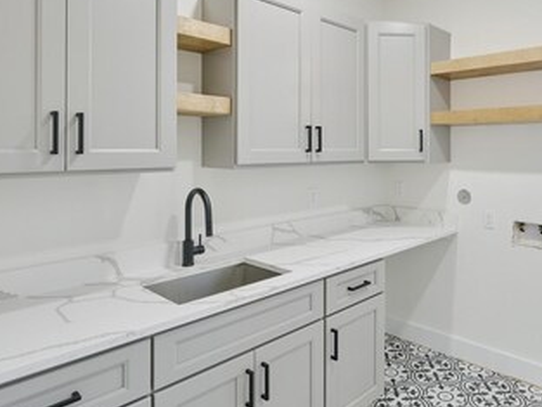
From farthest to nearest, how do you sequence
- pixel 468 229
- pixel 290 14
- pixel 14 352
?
pixel 468 229 > pixel 290 14 > pixel 14 352

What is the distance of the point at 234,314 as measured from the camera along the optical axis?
176 cm

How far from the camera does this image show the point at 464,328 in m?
2.84

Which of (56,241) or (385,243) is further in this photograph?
(385,243)

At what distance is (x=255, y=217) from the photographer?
2.60m

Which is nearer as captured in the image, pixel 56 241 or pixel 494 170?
pixel 56 241

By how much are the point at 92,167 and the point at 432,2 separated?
7.99 ft

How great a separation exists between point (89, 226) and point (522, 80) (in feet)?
7.92

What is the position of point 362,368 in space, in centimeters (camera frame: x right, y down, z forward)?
(49, 83, 229)

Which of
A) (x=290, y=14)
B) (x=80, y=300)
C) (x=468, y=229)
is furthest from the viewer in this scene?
(x=468, y=229)

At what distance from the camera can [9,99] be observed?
1596 mm

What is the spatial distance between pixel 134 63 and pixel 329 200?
1.59 meters

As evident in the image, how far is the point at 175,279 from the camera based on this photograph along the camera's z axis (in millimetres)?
2122

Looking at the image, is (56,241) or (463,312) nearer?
(56,241)

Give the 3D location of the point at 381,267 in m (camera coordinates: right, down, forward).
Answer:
(0.61, 0.34, 2.33)

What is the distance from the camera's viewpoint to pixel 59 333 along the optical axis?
1544 millimetres

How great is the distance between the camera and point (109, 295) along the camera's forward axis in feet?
6.21

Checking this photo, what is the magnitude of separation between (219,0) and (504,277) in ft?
7.58

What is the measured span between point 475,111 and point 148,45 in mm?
1812

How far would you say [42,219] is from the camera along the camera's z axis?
1.97 meters

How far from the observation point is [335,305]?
2.11 metres

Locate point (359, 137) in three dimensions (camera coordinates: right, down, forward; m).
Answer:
(0.55, -0.41, 2.61)

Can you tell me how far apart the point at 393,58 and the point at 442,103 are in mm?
460
